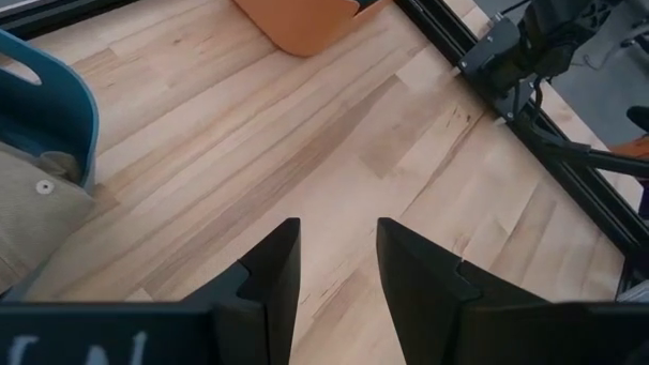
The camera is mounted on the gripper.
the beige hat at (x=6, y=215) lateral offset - 16.9 centimetres to the left
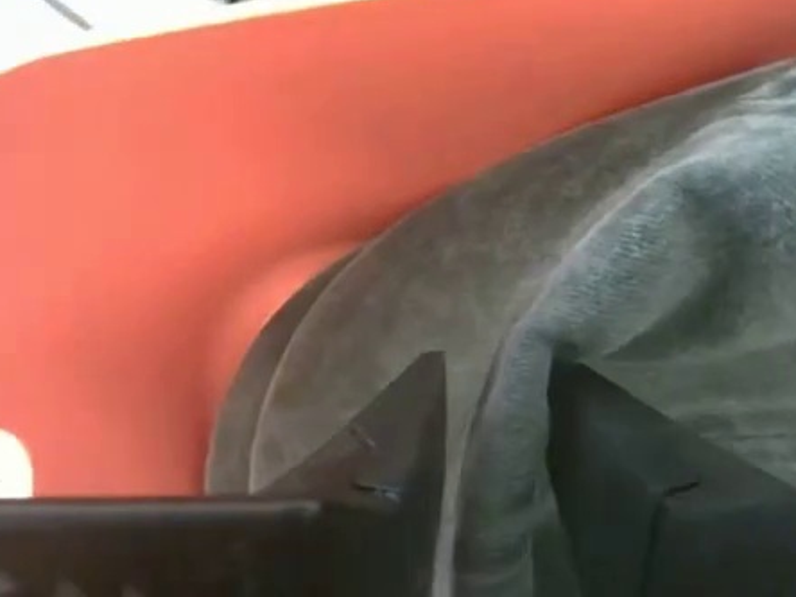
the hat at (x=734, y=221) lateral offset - 3.8 centimetres to the right
